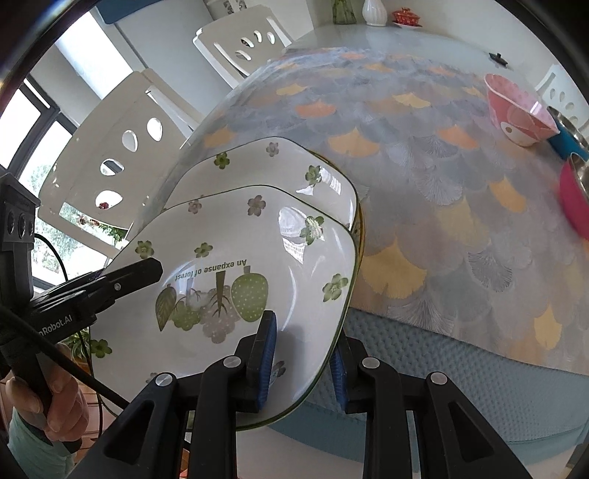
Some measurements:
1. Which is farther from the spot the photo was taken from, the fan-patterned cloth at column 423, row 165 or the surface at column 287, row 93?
surface at column 287, row 93
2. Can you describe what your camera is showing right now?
My black gripper is in front of a tilted white dish with green leaf and fruit decorations, beside a table covered with a scale-patterned cloth, with white plastic chairs around it and a person's hand at the left edge.
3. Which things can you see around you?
I can see decorated white dishes, a patterned tablecloth, white plastic chairs, pink and blue cups or bowls, a hand and my black gripper.
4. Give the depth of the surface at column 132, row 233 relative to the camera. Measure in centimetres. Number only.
26.6
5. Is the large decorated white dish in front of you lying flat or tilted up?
It is tilted up, with its decorated inside facing me.
